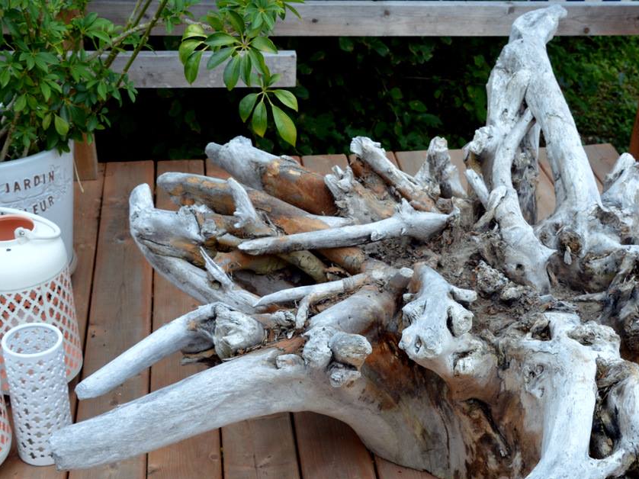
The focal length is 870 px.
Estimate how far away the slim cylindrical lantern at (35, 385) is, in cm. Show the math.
Endpoints: (29, 322), (51, 465)
True span ≈ 32.8 cm
Apparent span = √((51 - 29)² + (465 - 322)²) = 145 px
Distance from the camera = focal length × true span / apparent span = 870 × 32.8 / 145 = 196.8 cm
